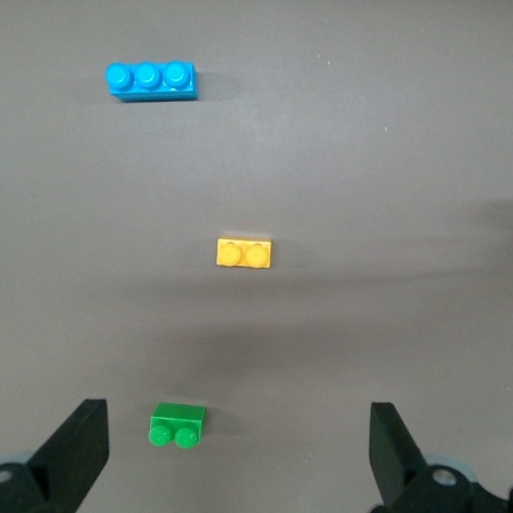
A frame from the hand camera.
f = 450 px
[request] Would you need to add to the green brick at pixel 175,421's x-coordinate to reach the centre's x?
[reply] yes
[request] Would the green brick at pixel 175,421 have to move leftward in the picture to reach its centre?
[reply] no
